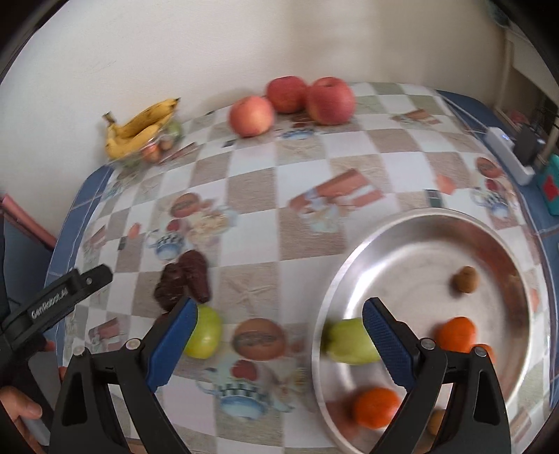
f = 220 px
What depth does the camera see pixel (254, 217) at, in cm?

23.0

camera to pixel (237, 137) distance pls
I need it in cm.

32.1

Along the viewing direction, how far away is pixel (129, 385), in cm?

4.3

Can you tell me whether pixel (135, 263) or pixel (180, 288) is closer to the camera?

pixel (180, 288)

